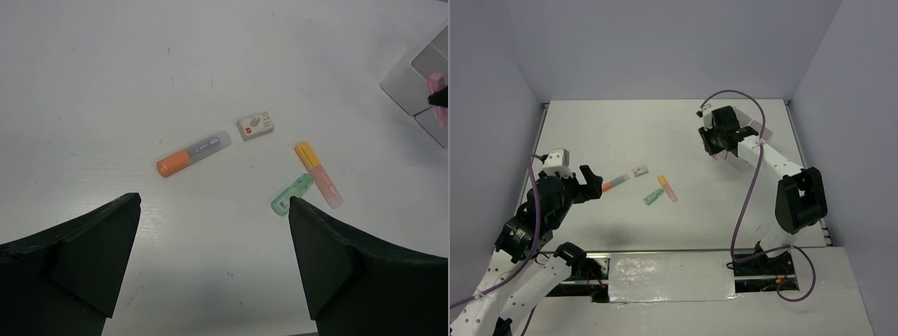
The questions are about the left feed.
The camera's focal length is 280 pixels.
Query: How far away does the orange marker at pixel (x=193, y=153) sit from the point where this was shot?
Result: I'd say 15.6 in.
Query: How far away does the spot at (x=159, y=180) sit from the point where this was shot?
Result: I'd say 15.2 in.
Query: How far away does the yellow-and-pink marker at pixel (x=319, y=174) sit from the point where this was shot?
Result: I'd say 17.3 in.
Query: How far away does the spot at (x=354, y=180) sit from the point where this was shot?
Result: I'd say 18.4 in.
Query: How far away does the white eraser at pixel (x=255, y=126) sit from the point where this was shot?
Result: I'd say 17.0 in.
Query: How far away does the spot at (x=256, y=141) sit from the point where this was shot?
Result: I'd say 17.4 in.
